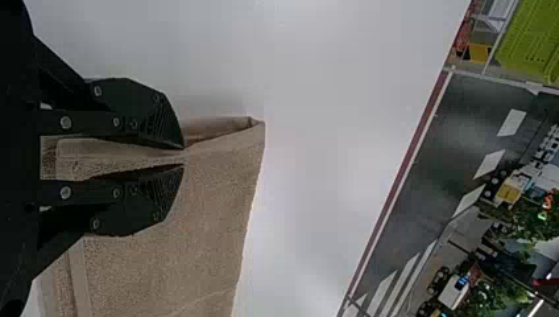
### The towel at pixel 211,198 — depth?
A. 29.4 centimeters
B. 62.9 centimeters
A.

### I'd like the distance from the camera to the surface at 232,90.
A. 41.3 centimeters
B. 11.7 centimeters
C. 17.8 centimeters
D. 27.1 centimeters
D.

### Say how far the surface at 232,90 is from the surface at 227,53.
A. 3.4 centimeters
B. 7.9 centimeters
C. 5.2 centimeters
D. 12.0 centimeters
A.

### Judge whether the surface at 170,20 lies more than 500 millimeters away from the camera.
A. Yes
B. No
B.

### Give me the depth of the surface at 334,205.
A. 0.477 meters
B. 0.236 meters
A.

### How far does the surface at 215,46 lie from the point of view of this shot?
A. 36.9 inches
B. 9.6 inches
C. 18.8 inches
B.

